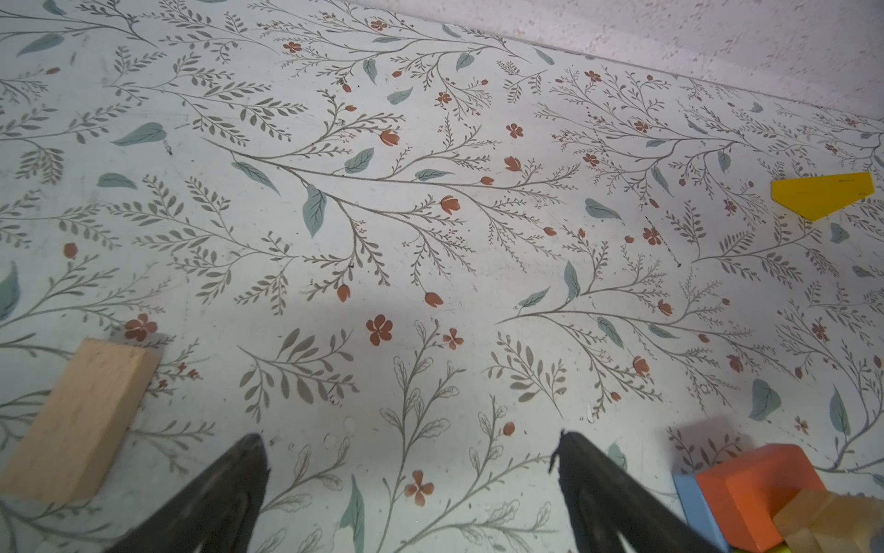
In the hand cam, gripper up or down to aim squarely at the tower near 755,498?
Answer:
down
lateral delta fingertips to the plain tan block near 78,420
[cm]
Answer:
14.5 cm left
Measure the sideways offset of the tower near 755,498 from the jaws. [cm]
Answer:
17.0 cm right
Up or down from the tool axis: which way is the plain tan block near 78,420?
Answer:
down
